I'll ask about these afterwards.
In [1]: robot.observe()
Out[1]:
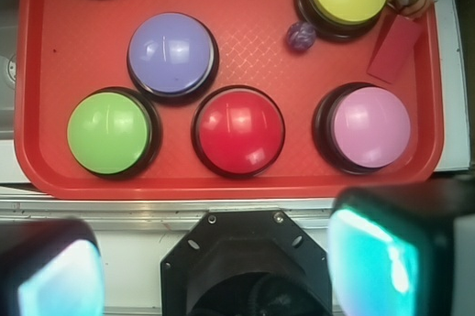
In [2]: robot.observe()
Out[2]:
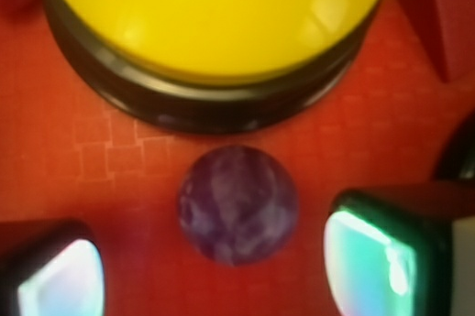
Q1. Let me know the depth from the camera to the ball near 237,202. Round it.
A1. Somewhere near 6 cm.

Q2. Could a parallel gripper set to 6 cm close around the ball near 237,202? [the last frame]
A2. yes

